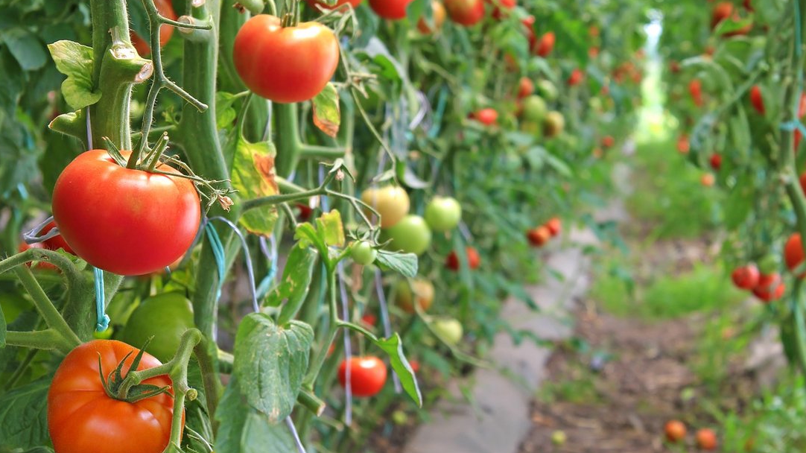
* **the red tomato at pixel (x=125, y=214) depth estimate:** 66cm
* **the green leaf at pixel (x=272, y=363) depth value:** 67cm
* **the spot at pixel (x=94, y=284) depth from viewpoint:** 76cm
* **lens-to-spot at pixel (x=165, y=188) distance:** 67cm
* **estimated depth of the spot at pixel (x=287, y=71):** 80cm
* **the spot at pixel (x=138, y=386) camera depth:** 72cm
